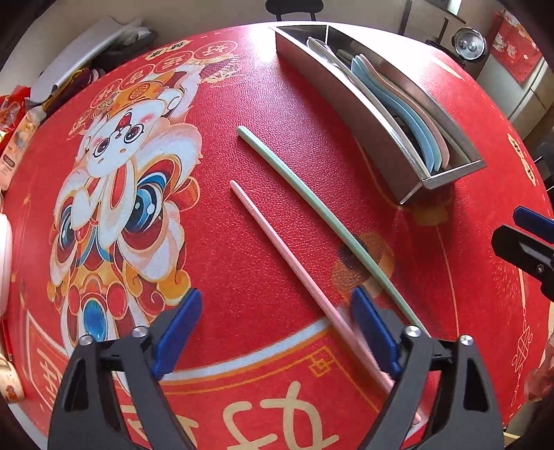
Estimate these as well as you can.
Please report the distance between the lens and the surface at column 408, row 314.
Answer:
11.1 centimetres.
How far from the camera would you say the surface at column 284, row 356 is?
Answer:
10.9 centimetres.
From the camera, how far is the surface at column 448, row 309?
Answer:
10.9 centimetres.
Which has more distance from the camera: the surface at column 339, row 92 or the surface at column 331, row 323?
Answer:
The surface at column 339, row 92.
